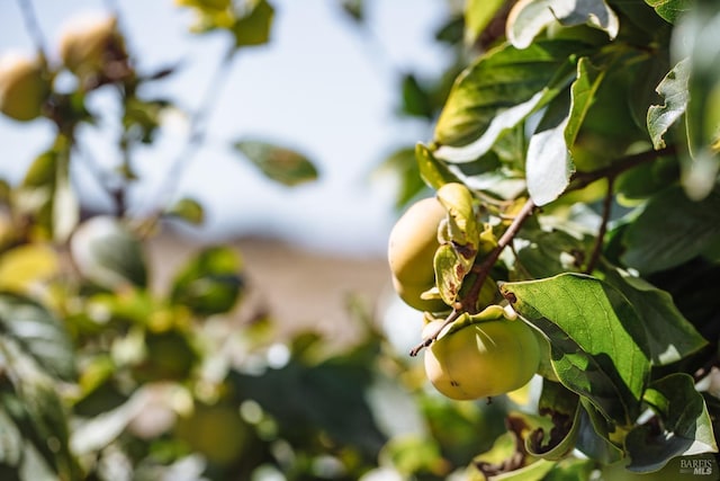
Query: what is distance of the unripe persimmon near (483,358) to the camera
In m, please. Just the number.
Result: 0.630
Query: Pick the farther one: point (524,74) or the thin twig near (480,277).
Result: point (524,74)
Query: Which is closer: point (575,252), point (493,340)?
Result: point (493,340)
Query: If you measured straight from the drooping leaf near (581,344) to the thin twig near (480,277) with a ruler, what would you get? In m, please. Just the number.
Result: 0.071
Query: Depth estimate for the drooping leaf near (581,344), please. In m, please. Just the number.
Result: 0.675
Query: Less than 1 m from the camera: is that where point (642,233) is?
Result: Yes.
